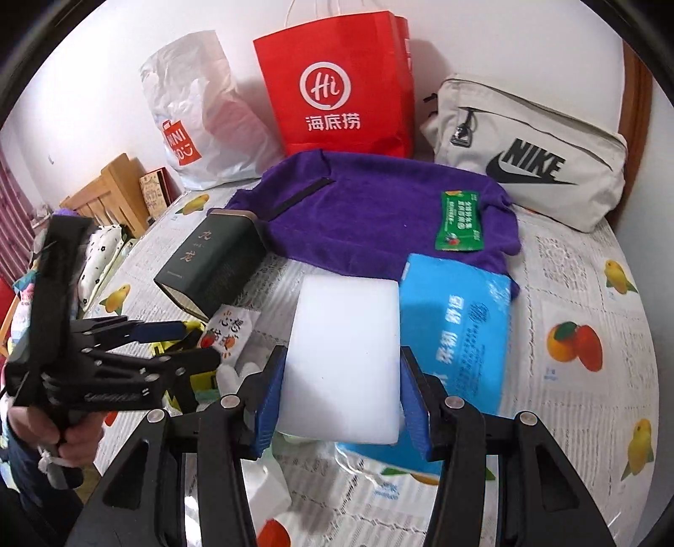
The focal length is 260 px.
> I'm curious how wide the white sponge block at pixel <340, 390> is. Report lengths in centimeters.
4.9 cm
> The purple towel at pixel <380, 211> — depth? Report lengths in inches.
12.8 in
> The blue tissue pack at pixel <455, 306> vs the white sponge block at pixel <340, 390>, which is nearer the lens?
The white sponge block
